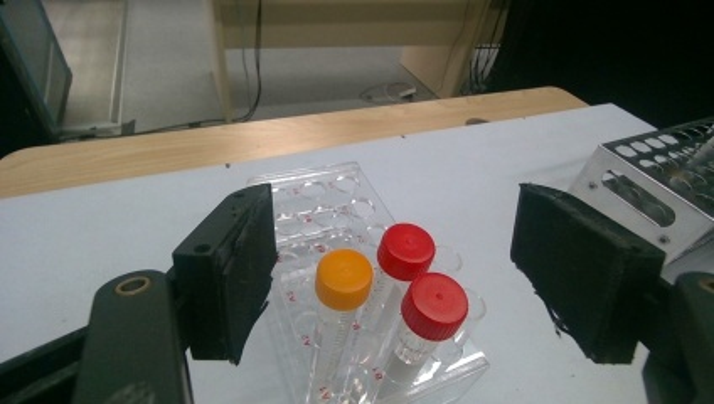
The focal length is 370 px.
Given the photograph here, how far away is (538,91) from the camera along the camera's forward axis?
2.069ft

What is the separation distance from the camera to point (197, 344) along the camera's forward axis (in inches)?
2.77

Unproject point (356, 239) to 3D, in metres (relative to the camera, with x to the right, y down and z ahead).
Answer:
(0.000, 0.022, 0.214)

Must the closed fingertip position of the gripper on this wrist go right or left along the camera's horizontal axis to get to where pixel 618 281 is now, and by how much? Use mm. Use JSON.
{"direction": "right", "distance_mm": 42}

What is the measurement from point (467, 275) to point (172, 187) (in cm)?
26.3

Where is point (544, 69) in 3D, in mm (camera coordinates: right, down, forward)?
(692, -486, 1336)

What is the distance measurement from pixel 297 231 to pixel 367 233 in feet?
0.137

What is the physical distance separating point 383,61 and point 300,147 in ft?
6.879

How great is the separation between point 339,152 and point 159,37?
2354 mm

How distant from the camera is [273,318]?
245 millimetres

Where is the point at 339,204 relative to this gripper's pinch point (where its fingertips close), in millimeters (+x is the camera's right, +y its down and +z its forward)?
(-21, 0, 120)

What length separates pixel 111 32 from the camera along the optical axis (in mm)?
2163

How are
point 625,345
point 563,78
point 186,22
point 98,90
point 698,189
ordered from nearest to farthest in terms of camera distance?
1. point 625,345
2. point 698,189
3. point 563,78
4. point 98,90
5. point 186,22

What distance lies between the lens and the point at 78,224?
27.9cm

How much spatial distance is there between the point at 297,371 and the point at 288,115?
159.9 cm

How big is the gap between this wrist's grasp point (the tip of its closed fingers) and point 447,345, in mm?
93

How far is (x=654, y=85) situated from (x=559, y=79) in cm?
32.3

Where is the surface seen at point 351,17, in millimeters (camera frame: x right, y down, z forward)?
(-22, -741, 1464)

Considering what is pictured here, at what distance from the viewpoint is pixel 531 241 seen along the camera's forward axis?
0.332ft

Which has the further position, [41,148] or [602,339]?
[41,148]

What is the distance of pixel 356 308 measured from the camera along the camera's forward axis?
0.446ft

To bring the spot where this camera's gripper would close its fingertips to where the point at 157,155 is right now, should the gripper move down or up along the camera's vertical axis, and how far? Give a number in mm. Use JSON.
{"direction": "up", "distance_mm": 50}

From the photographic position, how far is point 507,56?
1.434m

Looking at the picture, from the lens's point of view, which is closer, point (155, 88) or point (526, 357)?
point (526, 357)

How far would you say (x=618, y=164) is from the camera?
31.5 centimetres

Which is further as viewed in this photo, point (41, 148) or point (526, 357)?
point (41, 148)

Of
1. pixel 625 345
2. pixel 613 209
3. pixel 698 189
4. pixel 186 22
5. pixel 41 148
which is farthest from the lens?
pixel 186 22
